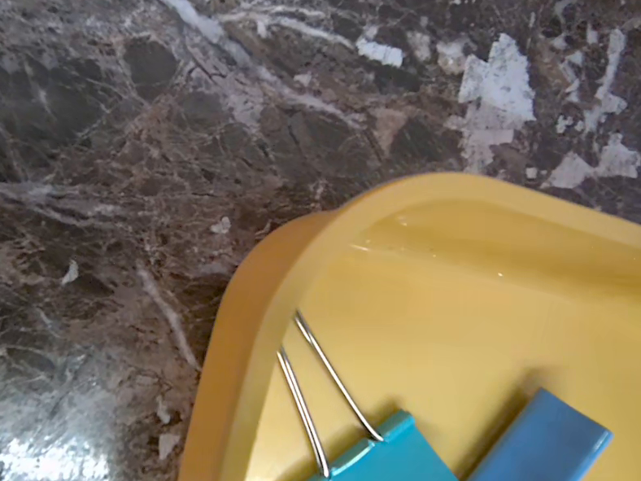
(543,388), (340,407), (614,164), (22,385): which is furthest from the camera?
(614,164)

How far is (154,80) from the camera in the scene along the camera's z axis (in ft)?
0.519

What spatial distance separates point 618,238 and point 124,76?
0.136 meters

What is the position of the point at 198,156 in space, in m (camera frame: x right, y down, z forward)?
(-0.039, -0.025, 0.166)

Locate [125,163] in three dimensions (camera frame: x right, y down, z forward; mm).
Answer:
(-59, -22, 156)

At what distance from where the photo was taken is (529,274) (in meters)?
0.219

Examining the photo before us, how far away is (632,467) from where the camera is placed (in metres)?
0.256

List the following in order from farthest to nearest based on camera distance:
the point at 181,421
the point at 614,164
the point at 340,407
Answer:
the point at 614,164, the point at 340,407, the point at 181,421

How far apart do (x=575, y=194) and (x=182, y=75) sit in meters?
0.159

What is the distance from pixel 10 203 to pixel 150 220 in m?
0.041

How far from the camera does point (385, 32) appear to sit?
0.193 metres

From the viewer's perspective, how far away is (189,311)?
0.553 ft

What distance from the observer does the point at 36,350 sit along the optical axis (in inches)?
5.81

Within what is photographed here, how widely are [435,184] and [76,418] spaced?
119 mm

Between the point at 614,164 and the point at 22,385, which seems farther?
the point at 614,164

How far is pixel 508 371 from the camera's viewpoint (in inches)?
8.81

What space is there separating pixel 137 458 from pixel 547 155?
0.181 meters

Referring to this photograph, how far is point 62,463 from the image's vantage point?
0.503 ft

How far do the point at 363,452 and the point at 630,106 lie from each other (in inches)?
6.59

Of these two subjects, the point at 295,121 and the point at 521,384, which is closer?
the point at 295,121

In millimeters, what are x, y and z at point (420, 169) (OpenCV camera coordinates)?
(33, -24, 204)

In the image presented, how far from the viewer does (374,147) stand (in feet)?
0.638
